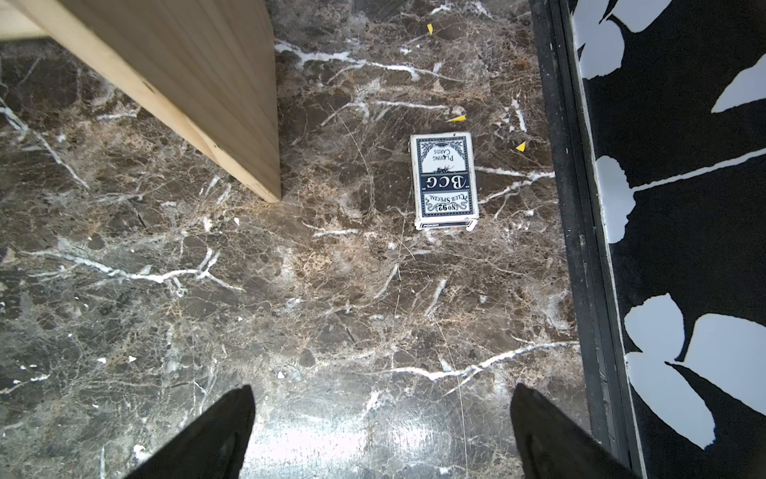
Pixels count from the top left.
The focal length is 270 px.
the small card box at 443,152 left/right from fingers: Right 66 millimetres.
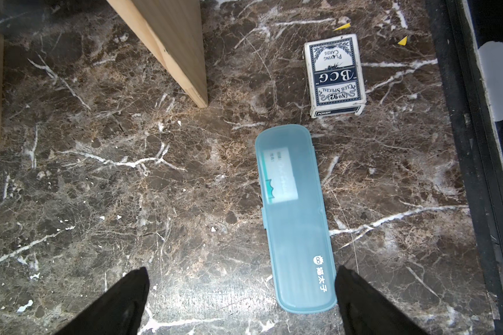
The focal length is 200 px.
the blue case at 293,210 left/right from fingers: Right 66 millimetres.
